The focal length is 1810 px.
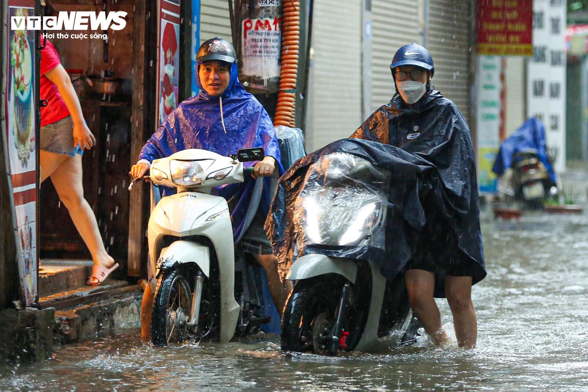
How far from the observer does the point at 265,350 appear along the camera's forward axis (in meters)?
10.8

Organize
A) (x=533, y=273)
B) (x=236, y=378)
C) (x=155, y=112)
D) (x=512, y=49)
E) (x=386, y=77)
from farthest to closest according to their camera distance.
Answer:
(x=512, y=49), (x=386, y=77), (x=533, y=273), (x=155, y=112), (x=236, y=378)

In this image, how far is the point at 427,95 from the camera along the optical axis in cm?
1077

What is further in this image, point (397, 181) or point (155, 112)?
point (155, 112)

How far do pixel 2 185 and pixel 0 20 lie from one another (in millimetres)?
876

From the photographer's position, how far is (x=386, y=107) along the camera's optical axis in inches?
435

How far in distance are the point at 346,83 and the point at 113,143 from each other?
10909 mm

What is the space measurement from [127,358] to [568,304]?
5802 millimetres

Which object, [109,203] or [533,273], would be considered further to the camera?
[533,273]

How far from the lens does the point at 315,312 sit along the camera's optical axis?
9791 millimetres

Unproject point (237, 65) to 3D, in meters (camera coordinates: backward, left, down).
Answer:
(-14.10, 0.44, -1.01)

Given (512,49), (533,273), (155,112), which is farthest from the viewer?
(512,49)

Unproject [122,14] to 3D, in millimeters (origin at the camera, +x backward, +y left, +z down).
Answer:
(-13747, 1301, -1377)

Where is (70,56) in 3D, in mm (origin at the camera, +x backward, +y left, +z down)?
(-14146, 1740, -1090)

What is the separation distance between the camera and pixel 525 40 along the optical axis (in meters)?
34.0

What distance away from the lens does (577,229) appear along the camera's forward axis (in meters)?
27.3

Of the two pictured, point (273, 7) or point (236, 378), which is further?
point (273, 7)

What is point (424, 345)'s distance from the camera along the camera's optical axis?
36.4ft

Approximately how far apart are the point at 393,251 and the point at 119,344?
228 cm

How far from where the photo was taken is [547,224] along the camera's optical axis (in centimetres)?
2889

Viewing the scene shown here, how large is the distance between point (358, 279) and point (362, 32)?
1572 centimetres

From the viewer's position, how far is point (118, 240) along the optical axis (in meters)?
14.1

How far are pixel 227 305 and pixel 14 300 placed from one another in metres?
1.62
